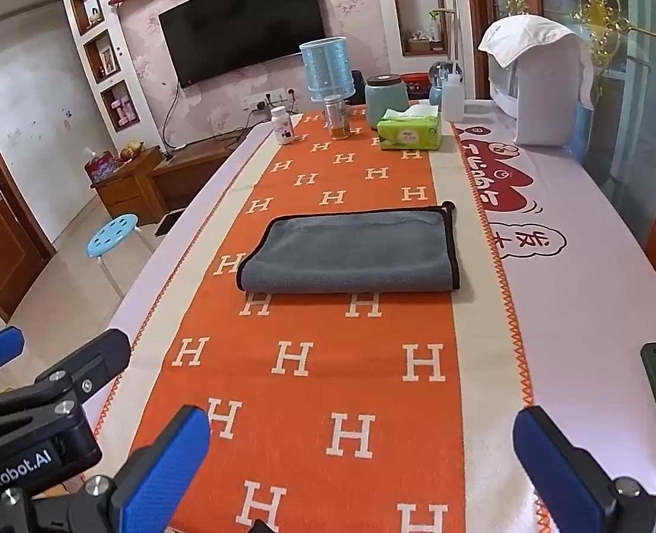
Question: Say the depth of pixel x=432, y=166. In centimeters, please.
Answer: 69.0 centimeters

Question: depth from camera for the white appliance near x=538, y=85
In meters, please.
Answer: 0.588 meters

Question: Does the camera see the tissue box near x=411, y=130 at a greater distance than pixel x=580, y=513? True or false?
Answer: true

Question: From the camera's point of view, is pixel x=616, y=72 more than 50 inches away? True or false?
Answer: false

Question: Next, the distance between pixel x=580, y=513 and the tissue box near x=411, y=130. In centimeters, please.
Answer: 77.2 centimeters

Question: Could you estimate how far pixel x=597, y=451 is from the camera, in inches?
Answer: 9.2 inches

